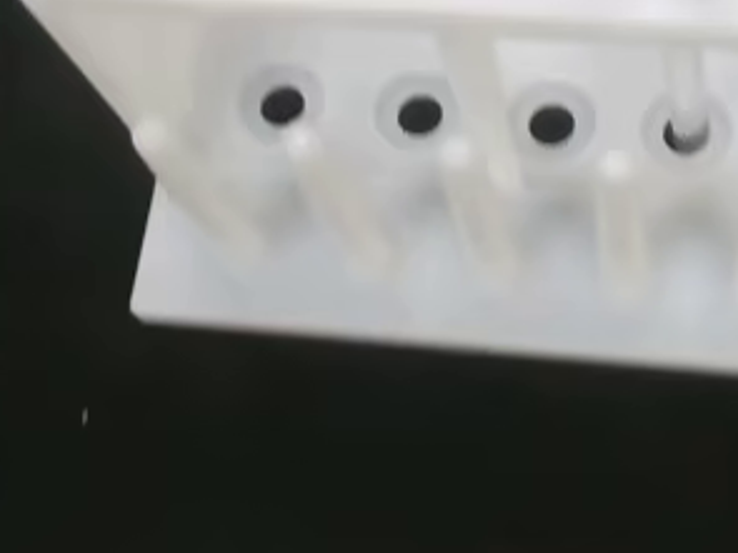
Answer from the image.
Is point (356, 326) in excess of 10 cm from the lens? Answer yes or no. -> Yes
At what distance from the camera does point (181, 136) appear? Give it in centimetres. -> 26.7
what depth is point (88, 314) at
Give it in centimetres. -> 32.8
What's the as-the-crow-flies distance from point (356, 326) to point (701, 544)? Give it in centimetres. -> 8.0
